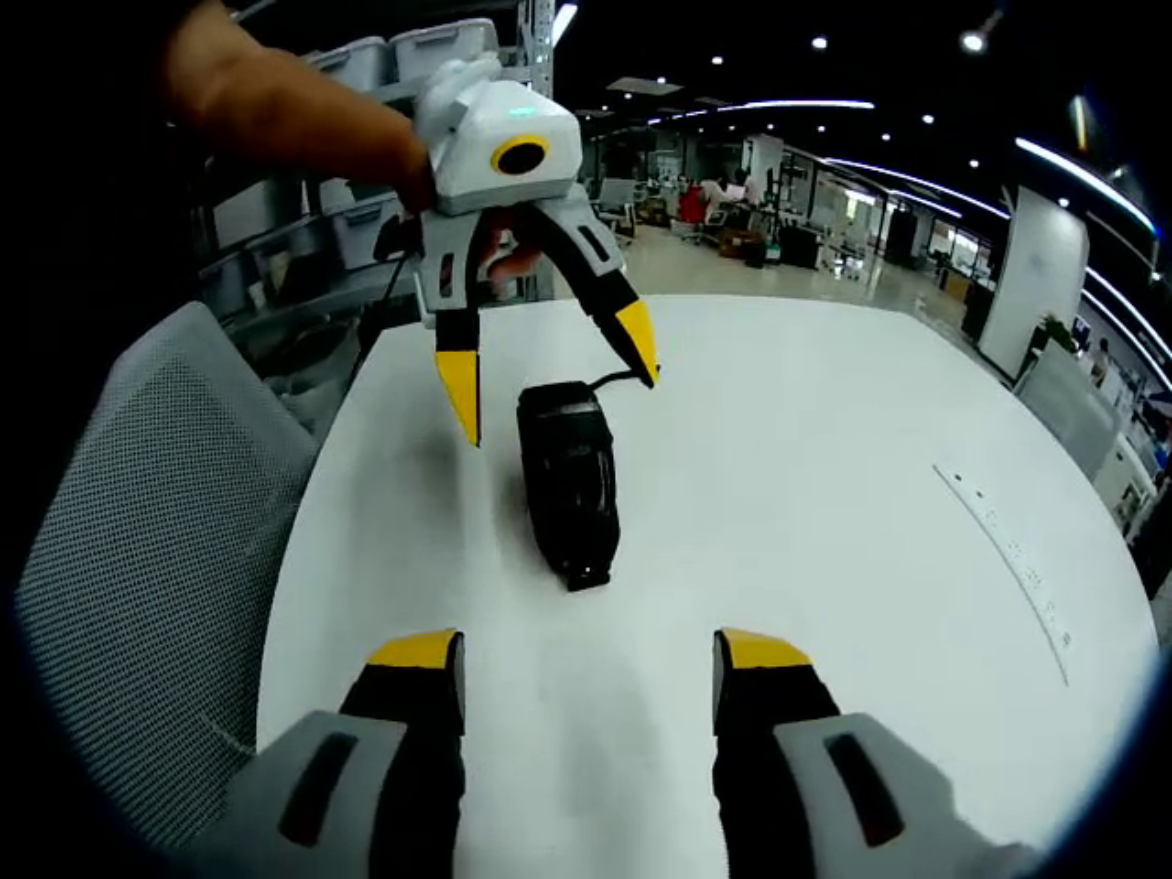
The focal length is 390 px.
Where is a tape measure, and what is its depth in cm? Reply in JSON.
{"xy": [566, 480], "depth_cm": 18.2}
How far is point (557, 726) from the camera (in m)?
0.146
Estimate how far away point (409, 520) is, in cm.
23.6
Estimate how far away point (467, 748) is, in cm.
13.4
